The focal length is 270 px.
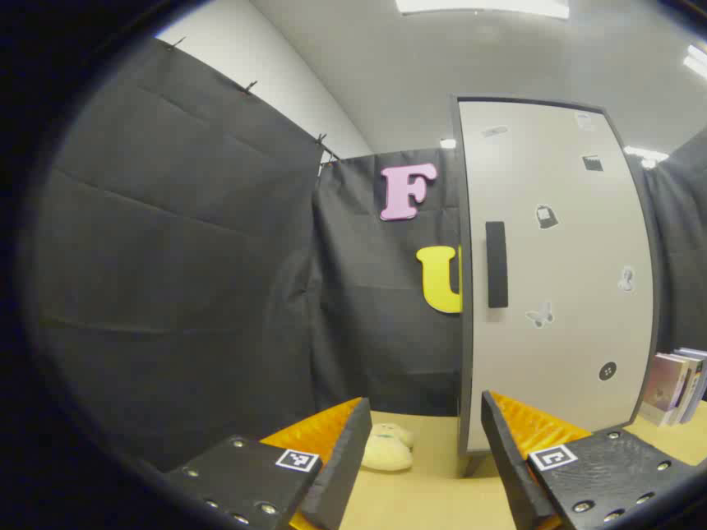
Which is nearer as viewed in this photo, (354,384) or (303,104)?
(354,384)

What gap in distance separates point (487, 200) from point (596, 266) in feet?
0.824

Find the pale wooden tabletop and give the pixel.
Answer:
(428, 511)

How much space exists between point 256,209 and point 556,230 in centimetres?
102.1

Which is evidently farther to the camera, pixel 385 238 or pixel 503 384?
pixel 385 238

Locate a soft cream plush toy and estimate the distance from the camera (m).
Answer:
[387, 451], 0.461 m

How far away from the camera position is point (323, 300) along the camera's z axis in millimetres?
1179

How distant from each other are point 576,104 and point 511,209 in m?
0.428

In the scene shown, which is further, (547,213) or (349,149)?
(349,149)

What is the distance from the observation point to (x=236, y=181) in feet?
3.011

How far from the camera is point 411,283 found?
1074 mm

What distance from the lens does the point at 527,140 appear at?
402 mm

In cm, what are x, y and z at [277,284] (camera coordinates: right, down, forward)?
(-32.2, 9.2, 106.7)

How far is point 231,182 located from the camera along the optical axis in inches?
35.14

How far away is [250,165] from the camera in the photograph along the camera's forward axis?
3.211 ft

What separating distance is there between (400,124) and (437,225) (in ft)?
7.295

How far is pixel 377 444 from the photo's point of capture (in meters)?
0.482

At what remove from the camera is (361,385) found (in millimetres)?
1019

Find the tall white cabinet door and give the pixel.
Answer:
[560,273]

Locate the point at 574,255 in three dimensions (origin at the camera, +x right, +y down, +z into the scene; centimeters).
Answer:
(37.7, -1.8, 33.5)
